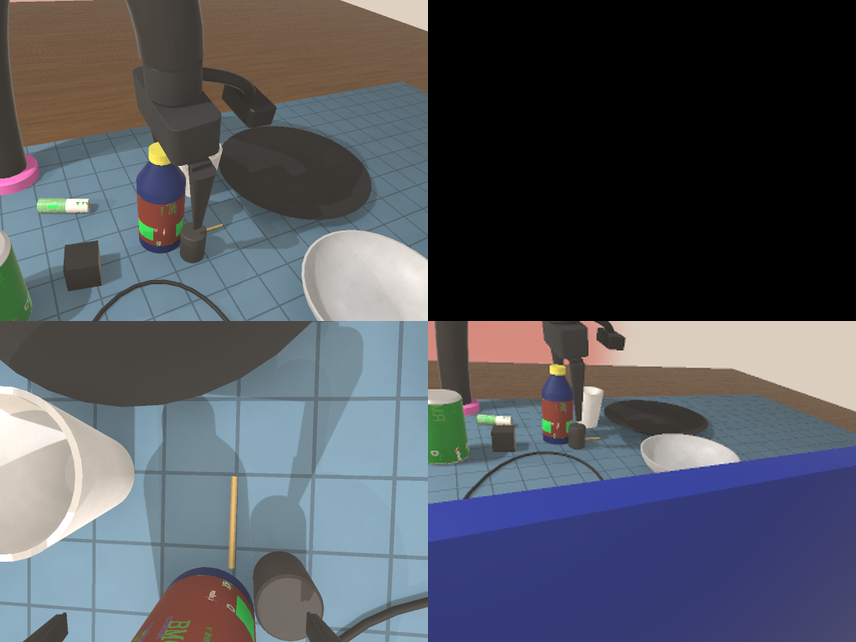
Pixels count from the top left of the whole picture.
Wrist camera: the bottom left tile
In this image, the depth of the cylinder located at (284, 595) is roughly 147 millimetres.
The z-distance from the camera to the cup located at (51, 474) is 190 millimetres.
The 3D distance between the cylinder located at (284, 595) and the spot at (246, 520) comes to 57 millimetres.
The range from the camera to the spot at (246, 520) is 193 millimetres.
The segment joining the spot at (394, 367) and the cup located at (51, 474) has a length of 219 millimetres.
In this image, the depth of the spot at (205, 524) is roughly 196 millimetres.
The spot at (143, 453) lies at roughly 199 millimetres from the camera.
